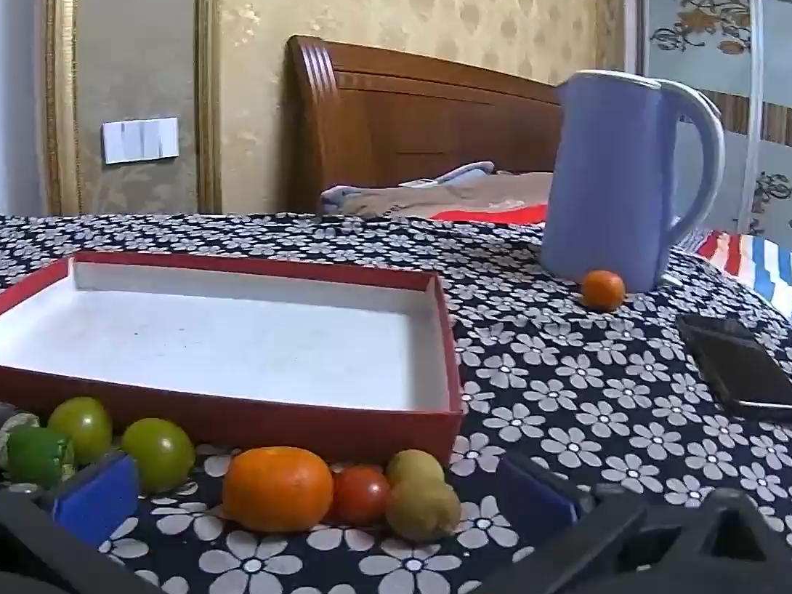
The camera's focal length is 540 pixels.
If the lilac kettle stays put, which way does the wooden headboard located at (386,117) go to reach it, right or left?
right
Is the measured width of the small orange located at (273,488) below 2.5 centimetres?
No.
Relative to the lilac kettle, is the small orange located at (273,488) on the left or the right in the image?
left
What is the depth of the lilac kettle relative to the small orange located at (273,488), as seen from the camera: closer or farther?
farther
If the wooden headboard located at (386,117) were slid to the lilac kettle, which way would it move in the image, down or up?
down
Toward the wooden headboard located at (386,117), does the small orange located at (273,488) need to move up or down in the image?
up
The wooden headboard located at (386,117) is fixed. To meet it, should the lilac kettle go farther from the camera or closer to the camera? Reply with one of those two words.
farther
